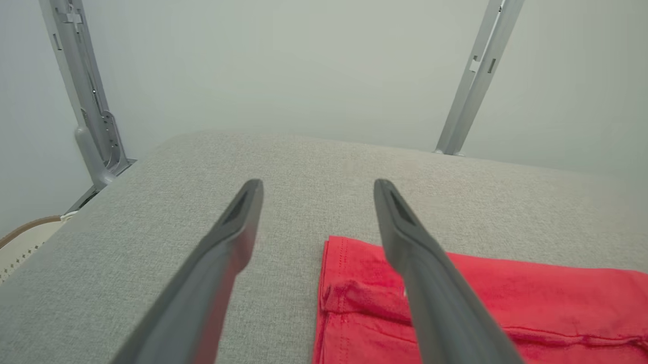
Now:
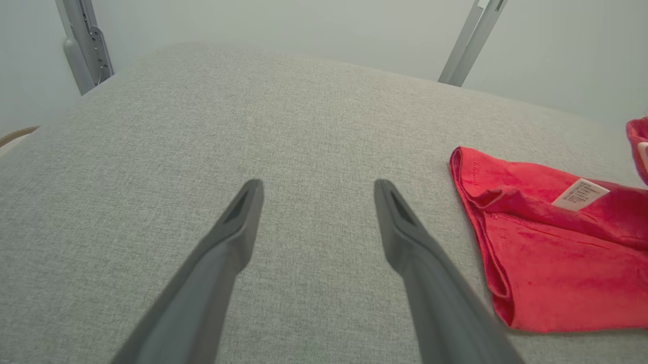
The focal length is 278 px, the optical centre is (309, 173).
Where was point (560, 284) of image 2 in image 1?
out of view
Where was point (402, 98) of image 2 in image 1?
[400, 187]
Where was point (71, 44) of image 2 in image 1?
[83, 132]
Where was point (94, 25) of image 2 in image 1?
[106, 109]
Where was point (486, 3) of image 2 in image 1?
[477, 66]
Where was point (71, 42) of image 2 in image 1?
[83, 130]
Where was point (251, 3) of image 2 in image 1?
[251, 83]
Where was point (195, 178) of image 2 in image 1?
hidden
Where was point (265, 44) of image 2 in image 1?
[267, 118]
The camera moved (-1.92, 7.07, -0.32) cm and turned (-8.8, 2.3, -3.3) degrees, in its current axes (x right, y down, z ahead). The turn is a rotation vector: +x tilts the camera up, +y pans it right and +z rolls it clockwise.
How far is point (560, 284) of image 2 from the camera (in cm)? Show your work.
Match in image 1: out of view, so can't triangulate
Estimated depth ≈ 19.5 cm
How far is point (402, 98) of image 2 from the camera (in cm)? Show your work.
Match in image 1: (400, 187)
Lens distortion: small
Corrected for the turn = (400, 187) rotated by (8.8, -2.3, 3.3) degrees = (388, 149)
Disparity in y = 149 − 98 = 51 px
Pixels from centre = 149 − 173 = -24 px
Depth = (focal length × move down − pixels from centre × move ahead) / disparity = (278 × 7.07 − (-24) × (-0.32)) / 51 = (1965.46 − 7.68) / 51 = 1957.78 / 51 = 38.4 cm
